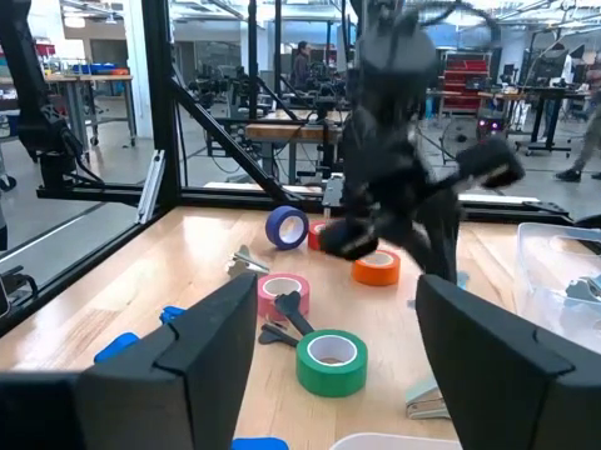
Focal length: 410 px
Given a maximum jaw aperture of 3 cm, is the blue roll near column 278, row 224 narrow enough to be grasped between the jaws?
Nope
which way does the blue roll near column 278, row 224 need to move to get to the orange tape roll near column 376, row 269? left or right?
right
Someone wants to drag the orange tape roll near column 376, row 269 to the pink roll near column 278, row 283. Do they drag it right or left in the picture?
left
